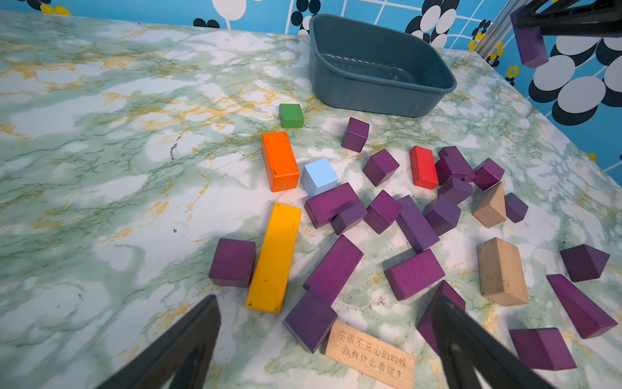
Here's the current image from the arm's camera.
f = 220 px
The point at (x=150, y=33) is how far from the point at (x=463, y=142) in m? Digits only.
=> 0.543
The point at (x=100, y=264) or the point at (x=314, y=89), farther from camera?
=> point at (x=314, y=89)
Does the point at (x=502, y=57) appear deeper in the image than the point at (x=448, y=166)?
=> yes
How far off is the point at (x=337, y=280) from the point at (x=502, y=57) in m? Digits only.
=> 0.833
